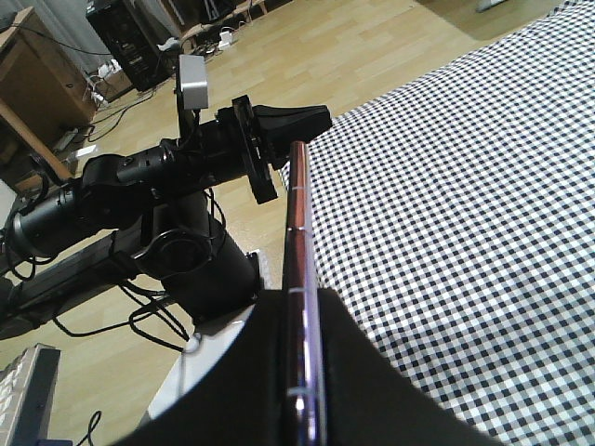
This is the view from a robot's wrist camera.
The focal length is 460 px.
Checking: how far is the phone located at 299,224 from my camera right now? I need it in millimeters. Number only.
137
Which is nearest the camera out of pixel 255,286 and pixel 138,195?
pixel 138,195
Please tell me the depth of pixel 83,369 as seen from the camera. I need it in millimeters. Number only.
1651
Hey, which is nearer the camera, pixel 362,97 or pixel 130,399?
pixel 130,399
